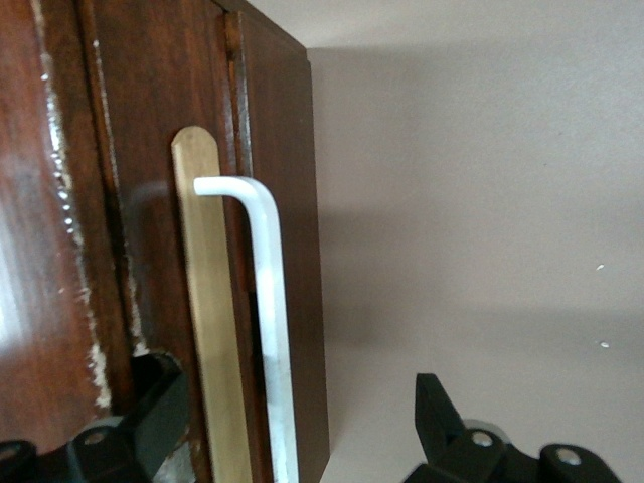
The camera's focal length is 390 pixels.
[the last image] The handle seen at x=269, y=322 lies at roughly 16 cm from the camera.
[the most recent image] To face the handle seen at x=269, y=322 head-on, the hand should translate 1 cm to the left and 3 cm up.
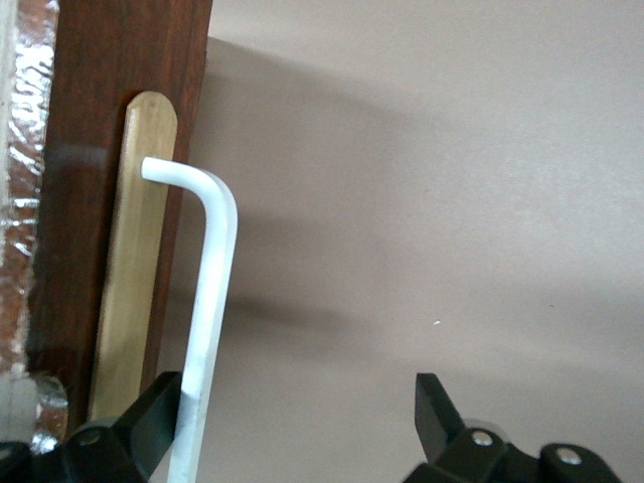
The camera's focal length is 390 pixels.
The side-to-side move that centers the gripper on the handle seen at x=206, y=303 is 3 cm to the left.
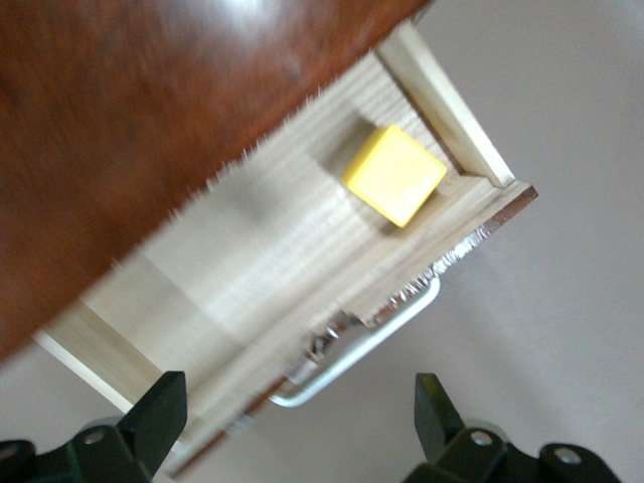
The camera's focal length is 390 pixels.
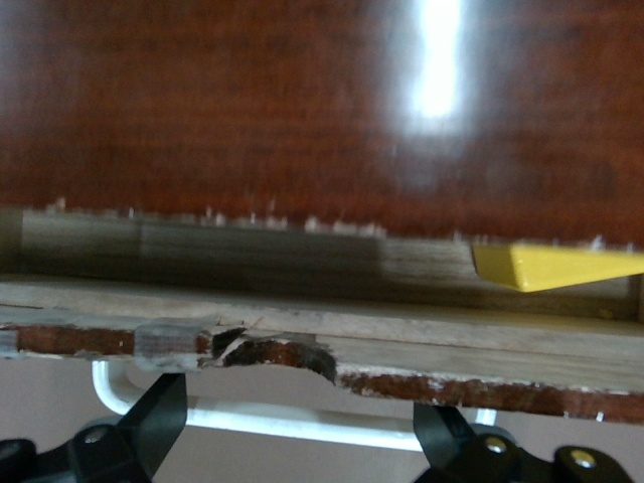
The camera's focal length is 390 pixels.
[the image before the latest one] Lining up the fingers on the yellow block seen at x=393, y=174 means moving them 5 cm to the right and 10 cm up.
